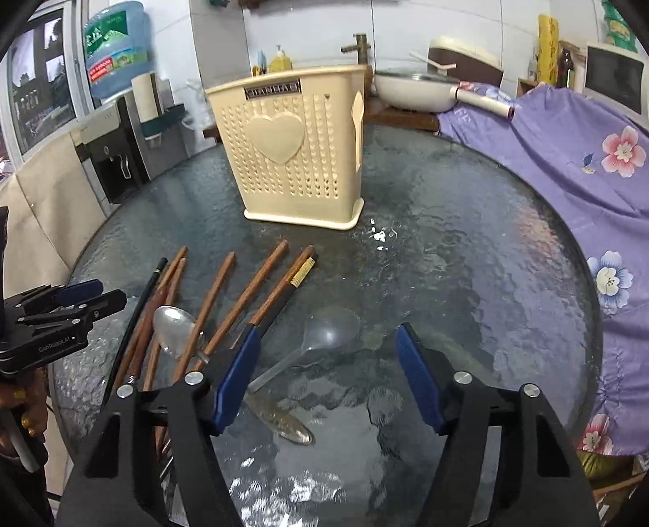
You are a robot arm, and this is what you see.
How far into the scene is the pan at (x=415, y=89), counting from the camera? Approx. 56.6 centimetres.
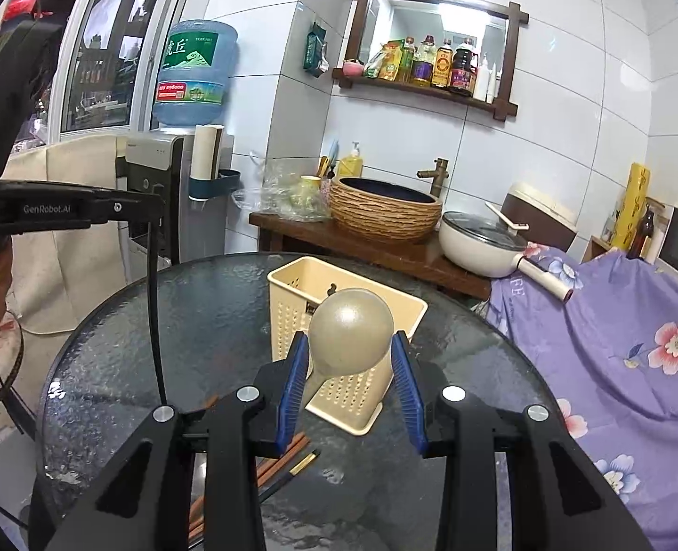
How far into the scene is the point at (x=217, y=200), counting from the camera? Approx. 97.4 centimetres.
